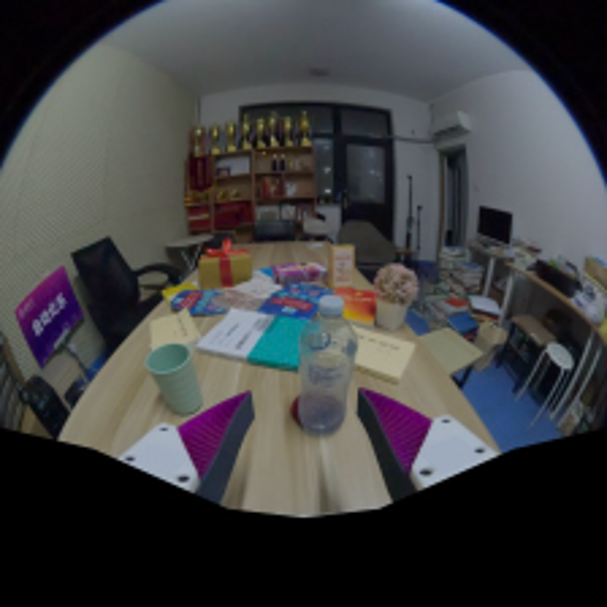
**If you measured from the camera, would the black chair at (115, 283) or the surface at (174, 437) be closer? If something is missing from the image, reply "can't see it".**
surface at (174, 437)

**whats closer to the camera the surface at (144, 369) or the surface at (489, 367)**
surface at (144, 369)

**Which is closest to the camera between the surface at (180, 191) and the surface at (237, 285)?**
surface at (237, 285)

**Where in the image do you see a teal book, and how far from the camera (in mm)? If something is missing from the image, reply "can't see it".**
(283, 342), 532 mm

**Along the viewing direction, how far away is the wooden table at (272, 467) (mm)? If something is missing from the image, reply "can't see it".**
268

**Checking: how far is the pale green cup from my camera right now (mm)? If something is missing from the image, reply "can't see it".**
300

